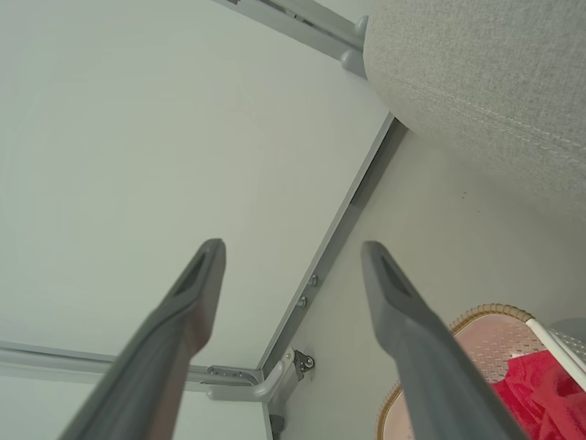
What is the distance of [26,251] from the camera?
767 millimetres

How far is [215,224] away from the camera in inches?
33.27

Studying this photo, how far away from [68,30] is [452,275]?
0.824m

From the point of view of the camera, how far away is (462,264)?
610 mm

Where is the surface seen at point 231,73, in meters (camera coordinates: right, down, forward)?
(-0.126, -0.296, 0.692)

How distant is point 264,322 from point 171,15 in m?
0.821

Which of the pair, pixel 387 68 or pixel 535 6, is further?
pixel 387 68

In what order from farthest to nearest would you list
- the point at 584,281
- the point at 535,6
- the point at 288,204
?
the point at 288,204, the point at 584,281, the point at 535,6

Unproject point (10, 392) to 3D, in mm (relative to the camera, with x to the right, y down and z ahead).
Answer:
(-655, 400, 745)

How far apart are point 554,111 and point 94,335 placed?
1085 mm

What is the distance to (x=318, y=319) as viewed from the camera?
3.335 feet

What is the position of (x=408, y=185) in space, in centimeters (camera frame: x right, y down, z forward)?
(26.0, -7.8, 78.7)

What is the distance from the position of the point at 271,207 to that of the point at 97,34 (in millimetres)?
503

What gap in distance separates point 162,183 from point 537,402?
0.745 meters

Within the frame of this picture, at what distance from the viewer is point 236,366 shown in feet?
3.626

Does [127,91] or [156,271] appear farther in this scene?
[156,271]

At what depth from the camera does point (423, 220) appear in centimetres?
72.1

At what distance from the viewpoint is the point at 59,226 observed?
75.9 cm

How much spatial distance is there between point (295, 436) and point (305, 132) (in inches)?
33.04

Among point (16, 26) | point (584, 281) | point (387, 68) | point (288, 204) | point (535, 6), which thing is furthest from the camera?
point (288, 204)

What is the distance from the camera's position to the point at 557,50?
0.174 meters

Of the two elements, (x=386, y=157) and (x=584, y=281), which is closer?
(x=584, y=281)

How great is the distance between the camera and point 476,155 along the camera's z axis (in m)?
0.271
